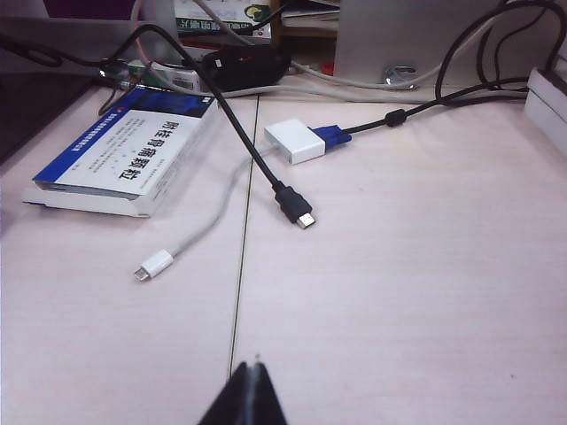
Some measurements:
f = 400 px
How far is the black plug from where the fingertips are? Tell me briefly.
The gap is 9.1 inches.

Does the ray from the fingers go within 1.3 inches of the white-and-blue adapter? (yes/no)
No

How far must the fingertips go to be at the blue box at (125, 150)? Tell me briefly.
roughly 12.4 inches

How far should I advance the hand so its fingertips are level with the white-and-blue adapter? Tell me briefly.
Still 12.6 inches.

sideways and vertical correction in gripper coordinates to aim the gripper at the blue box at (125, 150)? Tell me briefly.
Go 5.6 inches to the left and 1.8 inches down.

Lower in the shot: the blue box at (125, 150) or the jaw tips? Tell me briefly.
The jaw tips are lower in the shot.

